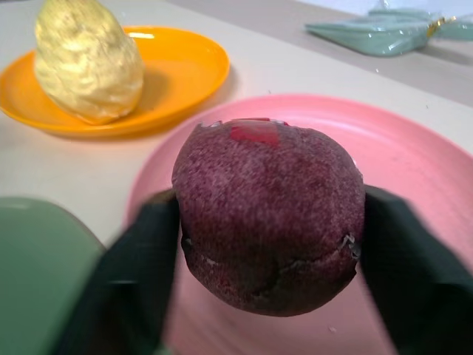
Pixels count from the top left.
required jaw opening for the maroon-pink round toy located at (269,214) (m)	0.05
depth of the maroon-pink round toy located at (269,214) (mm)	70
